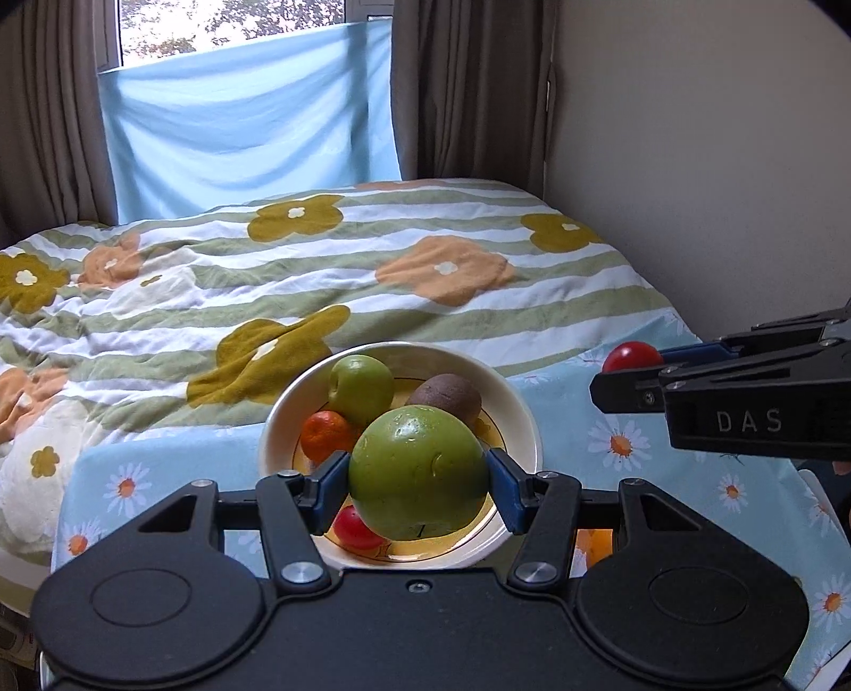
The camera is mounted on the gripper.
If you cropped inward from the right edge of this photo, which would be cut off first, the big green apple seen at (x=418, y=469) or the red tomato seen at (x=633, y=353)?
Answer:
the red tomato
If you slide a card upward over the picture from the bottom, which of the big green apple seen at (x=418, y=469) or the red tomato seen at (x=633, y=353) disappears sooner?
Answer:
the big green apple
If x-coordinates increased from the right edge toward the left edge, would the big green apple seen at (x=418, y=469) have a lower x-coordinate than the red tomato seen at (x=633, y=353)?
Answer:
no
